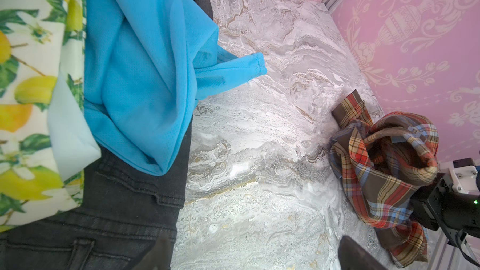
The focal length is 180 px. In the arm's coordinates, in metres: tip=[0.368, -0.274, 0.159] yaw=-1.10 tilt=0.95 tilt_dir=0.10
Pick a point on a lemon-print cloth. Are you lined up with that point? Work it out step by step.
Lemon-print cloth: pixel (41, 12)
Going straight down, the gripper lands at: (196, 234)
Error right in the picture ≈ -0.124 m
Error up in the picture ≈ 0.114 m
Picture right, in the arm's axes = (cos(yaw), sin(yaw)) = (cos(-1.10), sin(-1.10)) = (0.454, -0.891)
Picture up, in the arm's axes = (-sin(yaw), cos(yaw)) = (0.891, 0.454)
Move = error right * picture right + error up * picture up = -0.124 * (0.454, -0.891) + 0.114 * (0.891, 0.454) = (0.045, 0.162) m
Target = tip + move = (0.368, -0.274) + (0.045, 0.162) = (0.413, -0.112) m
Distance to move = sqrt(0.045^2 + 0.162^2) = 0.168 m
Lined up (within 0.02 m)? 0.168 >= 0.02, so no
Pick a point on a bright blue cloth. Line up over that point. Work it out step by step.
Bright blue cloth: pixel (157, 62)
Going straight down, the gripper lands at: (196, 234)
Error right in the picture ≈ -0.064 m
Error up in the picture ≈ 0.110 m
Picture right, in the arm's axes = (cos(yaw), sin(yaw)) = (cos(-1.10), sin(-1.10)) = (0.454, -0.891)
Picture up, in the arm's axes = (-sin(yaw), cos(yaw)) = (0.891, 0.454)
Move = error right * picture right + error up * picture up = -0.064 * (0.454, -0.891) + 0.110 * (0.891, 0.454) = (0.069, 0.107) m
Target = tip + move = (0.368, -0.274) + (0.069, 0.107) = (0.437, -0.167) m
Distance to move = sqrt(0.069^2 + 0.107^2) = 0.127 m
Lined up before moving (within 0.02 m)? 0.127 >= 0.02, so no
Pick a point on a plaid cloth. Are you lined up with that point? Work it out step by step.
Plaid cloth: pixel (382, 160)
Going straight down, the gripper lands at: (196, 234)
Error right in the picture ≈ 0.304 m
Error up in the picture ≈ 0.109 m
Picture right, in the arm's axes = (cos(yaw), sin(yaw)) = (cos(-1.10), sin(-1.10)) = (0.454, -0.891)
Picture up, in the arm's axes = (-sin(yaw), cos(yaw)) = (0.891, 0.454)
Move = error right * picture right + error up * picture up = 0.304 * (0.454, -0.891) + 0.109 * (0.891, 0.454) = (0.235, -0.221) m
Target = tip + move = (0.368, -0.274) + (0.235, -0.221) = (0.603, -0.495) m
Distance to move = sqrt(0.235^2 + (-0.221)^2) = 0.323 m
Lined up (within 0.02 m)? 0.323 >= 0.02, so no
